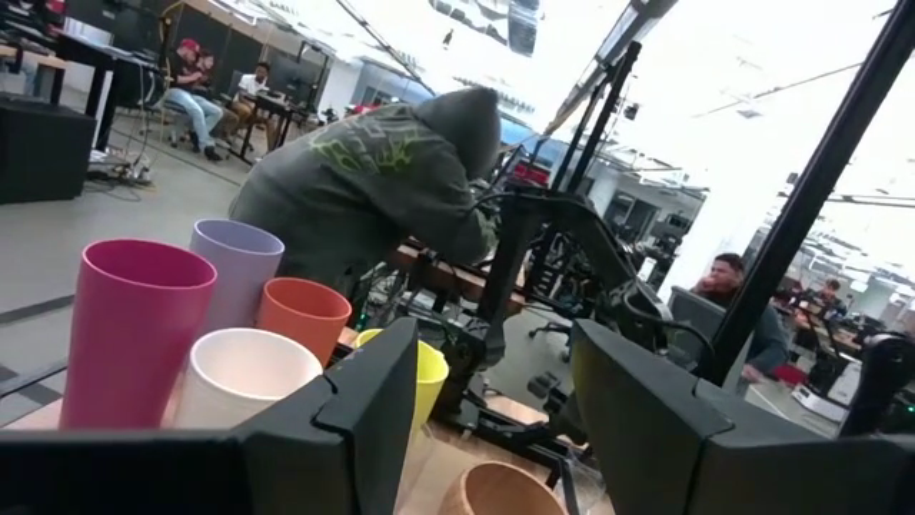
To bring the lavender plastic tumbler at pixel (243, 276) and the gripper together by moving only the gripper, which way should it go in the camera view: left or right?
left
Looking at this photo's reflection in a mirror, which side of the picture is the lavender plastic tumbler at pixel (243, 276) on, right or left?
right
